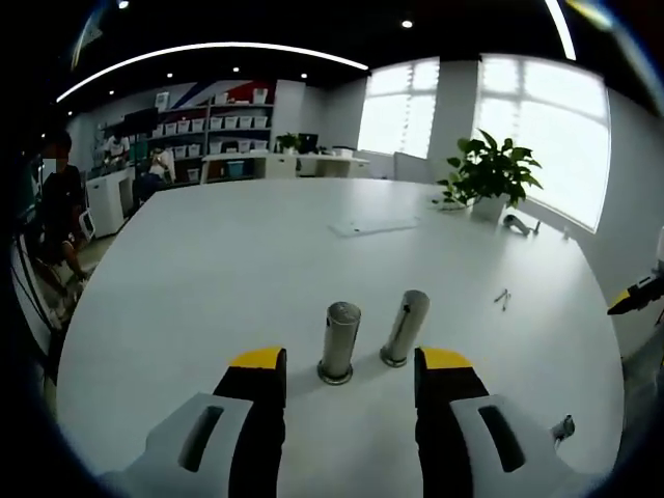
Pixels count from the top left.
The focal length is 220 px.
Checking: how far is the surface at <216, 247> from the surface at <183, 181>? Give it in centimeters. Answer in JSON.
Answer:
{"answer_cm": 490.9}
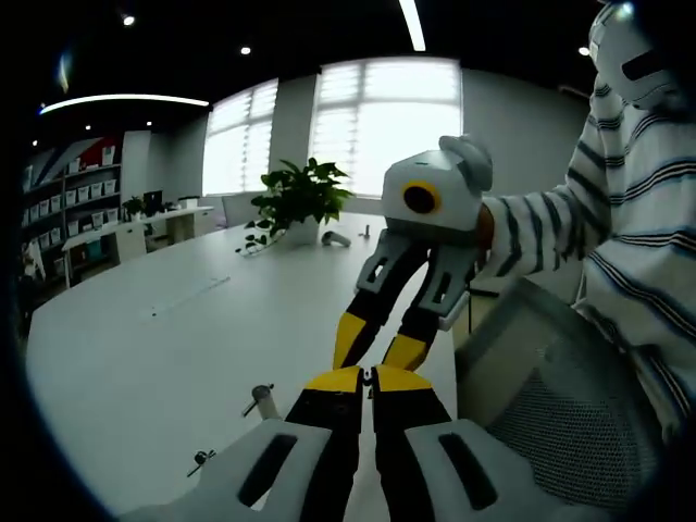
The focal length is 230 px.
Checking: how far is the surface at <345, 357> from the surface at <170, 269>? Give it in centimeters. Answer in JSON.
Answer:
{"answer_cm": 76.3}
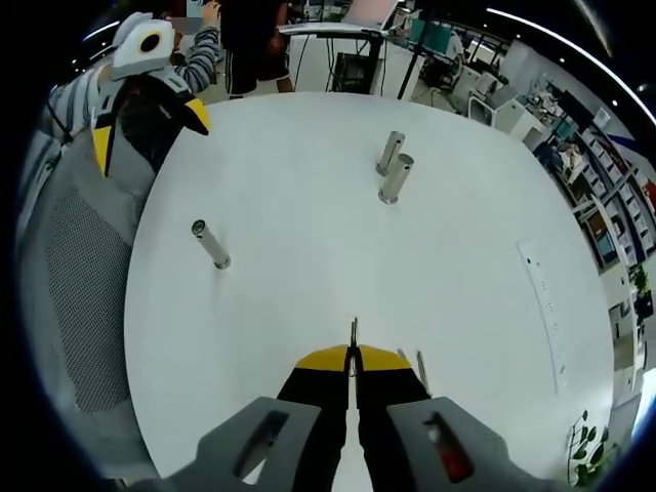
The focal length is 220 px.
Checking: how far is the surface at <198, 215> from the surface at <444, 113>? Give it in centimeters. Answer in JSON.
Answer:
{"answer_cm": 64.2}
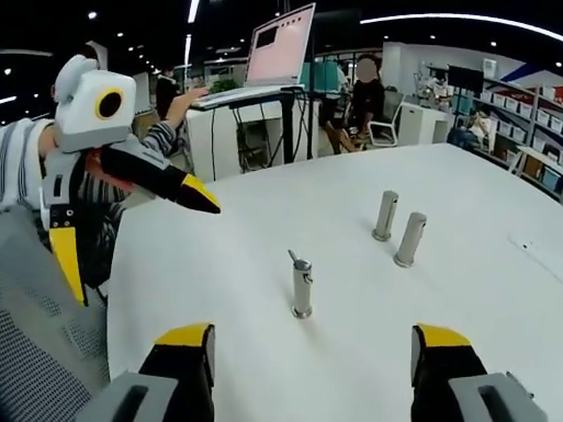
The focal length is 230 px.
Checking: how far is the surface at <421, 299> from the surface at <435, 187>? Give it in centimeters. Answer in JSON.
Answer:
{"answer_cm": 32.2}
